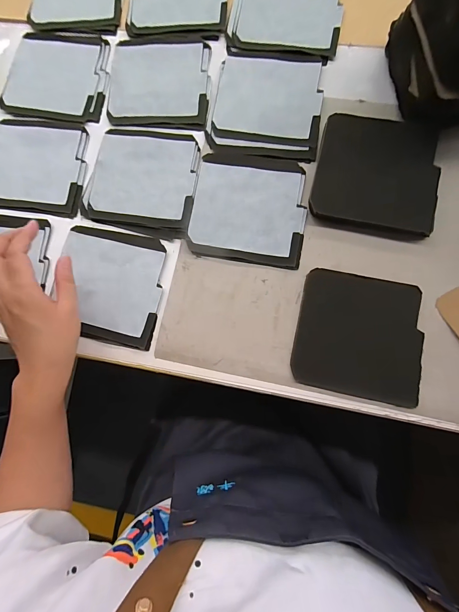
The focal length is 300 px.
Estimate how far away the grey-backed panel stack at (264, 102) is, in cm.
39.1
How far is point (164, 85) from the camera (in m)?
0.410
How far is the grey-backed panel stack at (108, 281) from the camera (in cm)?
37.1
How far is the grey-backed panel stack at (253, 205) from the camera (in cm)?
37.7
